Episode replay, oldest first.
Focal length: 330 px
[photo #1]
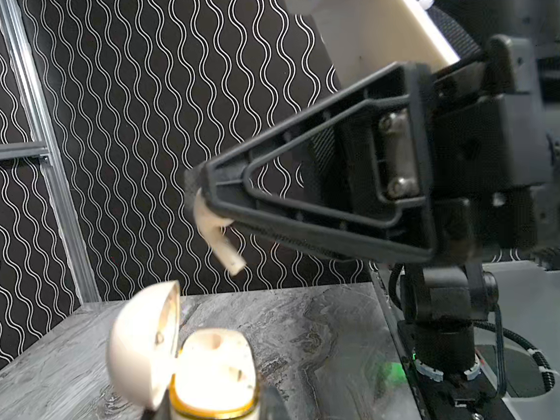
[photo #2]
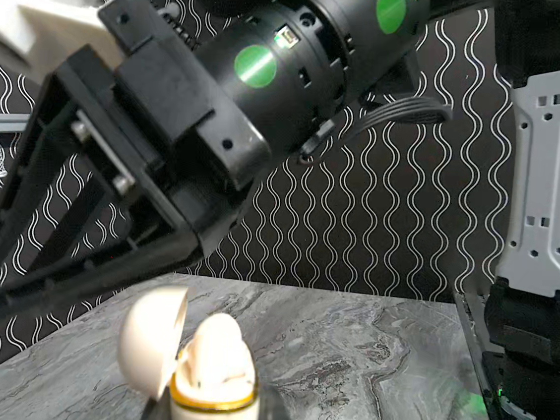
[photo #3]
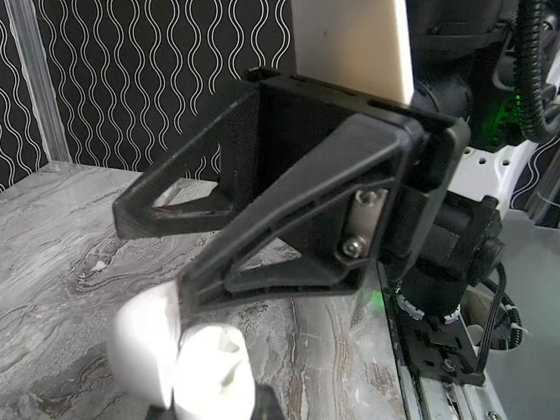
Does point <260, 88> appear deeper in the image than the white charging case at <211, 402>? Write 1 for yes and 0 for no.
1
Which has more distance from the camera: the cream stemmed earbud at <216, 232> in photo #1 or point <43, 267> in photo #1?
point <43, 267> in photo #1
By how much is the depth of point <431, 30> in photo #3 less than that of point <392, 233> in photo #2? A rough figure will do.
554 mm
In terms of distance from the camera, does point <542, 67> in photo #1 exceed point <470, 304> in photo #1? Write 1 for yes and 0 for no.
0
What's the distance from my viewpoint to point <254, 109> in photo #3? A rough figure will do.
146 mm
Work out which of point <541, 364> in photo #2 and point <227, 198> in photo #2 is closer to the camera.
point <227, 198> in photo #2
